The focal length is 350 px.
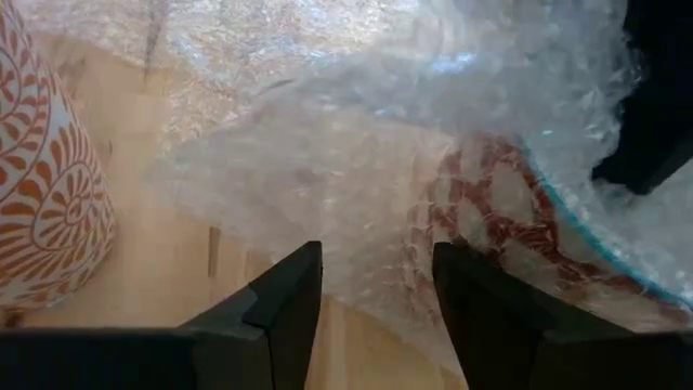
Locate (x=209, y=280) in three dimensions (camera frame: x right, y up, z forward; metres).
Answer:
(-0.056, -0.033, 0.140)

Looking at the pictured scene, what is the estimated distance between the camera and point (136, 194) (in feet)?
0.494

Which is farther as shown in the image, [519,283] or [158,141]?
[158,141]

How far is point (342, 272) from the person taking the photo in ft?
0.467

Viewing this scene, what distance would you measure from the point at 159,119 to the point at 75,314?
91 millimetres

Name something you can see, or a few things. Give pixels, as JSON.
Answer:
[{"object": "mug", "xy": [509, 217]}, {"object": "bubble wrap", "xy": [357, 163]}]

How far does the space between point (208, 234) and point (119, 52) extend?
0.393ft

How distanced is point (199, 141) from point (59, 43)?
0.098 m

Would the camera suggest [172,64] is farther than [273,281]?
Yes

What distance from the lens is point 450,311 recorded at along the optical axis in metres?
0.093

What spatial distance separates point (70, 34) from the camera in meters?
0.184

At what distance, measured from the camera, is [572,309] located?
6.5 cm

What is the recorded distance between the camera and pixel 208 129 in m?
0.166

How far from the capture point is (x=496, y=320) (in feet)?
0.233

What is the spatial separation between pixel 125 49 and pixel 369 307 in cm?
18.5

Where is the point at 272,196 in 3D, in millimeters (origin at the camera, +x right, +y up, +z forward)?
(-34, 1, 153)

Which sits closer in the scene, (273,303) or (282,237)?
(273,303)

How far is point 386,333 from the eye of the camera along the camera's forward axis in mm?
140
